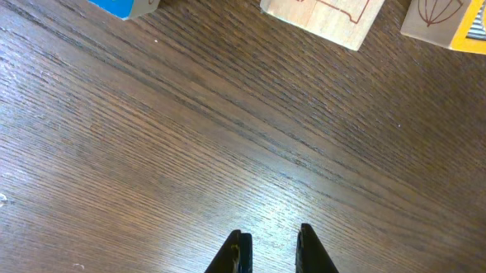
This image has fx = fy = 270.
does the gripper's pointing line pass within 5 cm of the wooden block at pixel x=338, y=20 nope
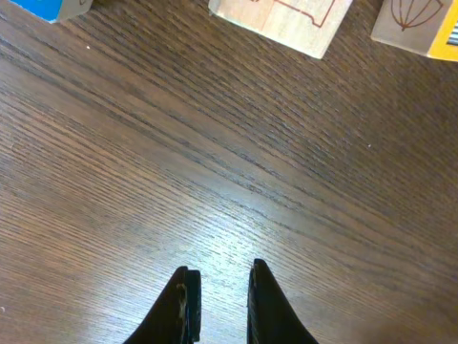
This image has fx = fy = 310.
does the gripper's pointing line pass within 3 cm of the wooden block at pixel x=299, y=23 nope
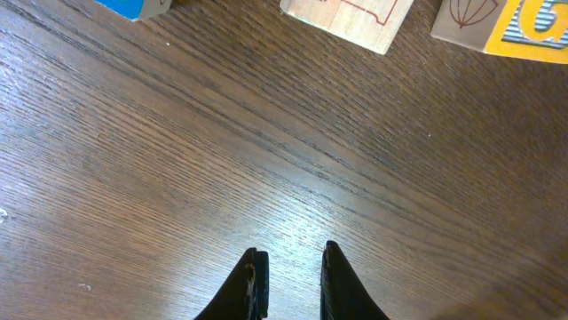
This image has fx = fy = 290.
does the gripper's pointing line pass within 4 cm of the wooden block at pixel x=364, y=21 nope
